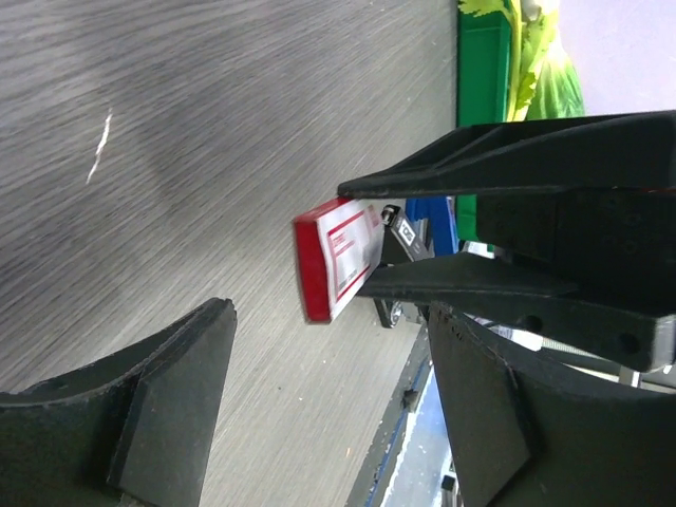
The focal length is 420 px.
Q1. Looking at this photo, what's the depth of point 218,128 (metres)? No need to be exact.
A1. 0.18 metres, roughly.

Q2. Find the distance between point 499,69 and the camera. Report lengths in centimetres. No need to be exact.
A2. I'd estimate 50 centimetres.

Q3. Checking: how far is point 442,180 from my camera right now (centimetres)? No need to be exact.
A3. 16 centimetres from the camera.

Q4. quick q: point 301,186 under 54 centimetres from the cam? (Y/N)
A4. Y.

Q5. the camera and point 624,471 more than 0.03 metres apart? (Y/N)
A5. Y.

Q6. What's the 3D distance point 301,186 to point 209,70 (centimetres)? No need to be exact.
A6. ~9 centimetres

